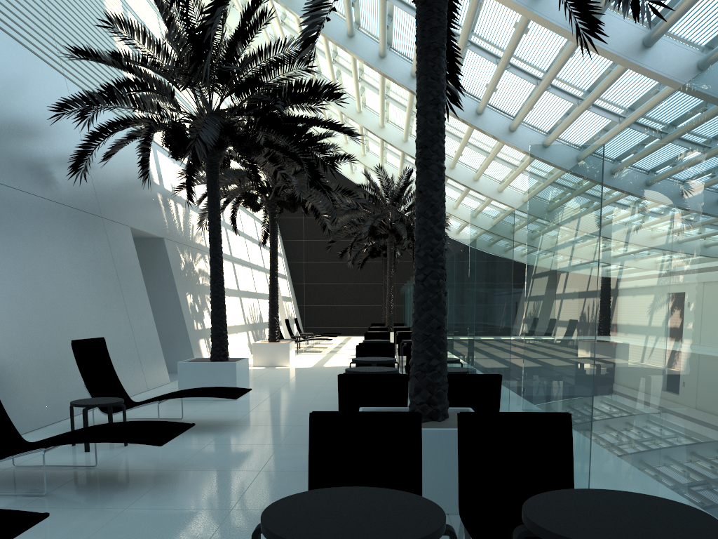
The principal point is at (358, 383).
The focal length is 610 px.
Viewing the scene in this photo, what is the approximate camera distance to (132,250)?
12344 millimetres

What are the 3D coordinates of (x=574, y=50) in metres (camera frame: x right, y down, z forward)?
(3.82, -5.90, 10.84)

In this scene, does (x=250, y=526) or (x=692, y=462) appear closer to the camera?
(x=692, y=462)

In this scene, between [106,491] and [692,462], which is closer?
[692,462]

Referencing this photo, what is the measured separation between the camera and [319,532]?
2070 millimetres

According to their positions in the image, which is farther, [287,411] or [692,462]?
[287,411]

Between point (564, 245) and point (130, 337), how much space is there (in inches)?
355

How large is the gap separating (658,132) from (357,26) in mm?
14618

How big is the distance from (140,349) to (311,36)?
6.91 meters

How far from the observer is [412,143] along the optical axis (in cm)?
2175

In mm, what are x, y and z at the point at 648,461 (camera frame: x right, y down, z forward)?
(1659, 446, 3497)

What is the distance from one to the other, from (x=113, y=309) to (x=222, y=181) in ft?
17.0

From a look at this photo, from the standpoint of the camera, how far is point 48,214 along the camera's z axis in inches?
367

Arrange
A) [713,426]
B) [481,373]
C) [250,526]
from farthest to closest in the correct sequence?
[481,373], [250,526], [713,426]

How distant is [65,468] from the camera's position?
5912 millimetres

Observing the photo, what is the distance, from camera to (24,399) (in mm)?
7717

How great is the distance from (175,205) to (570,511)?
15588mm

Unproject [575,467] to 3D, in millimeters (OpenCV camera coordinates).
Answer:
(1588, 614, 4489)

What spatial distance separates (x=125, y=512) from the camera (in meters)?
4.62

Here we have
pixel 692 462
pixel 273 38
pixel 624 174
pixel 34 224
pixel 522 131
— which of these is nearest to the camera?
pixel 692 462

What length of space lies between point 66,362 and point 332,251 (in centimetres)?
2702

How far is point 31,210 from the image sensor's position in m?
8.86

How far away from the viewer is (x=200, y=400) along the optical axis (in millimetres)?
10344
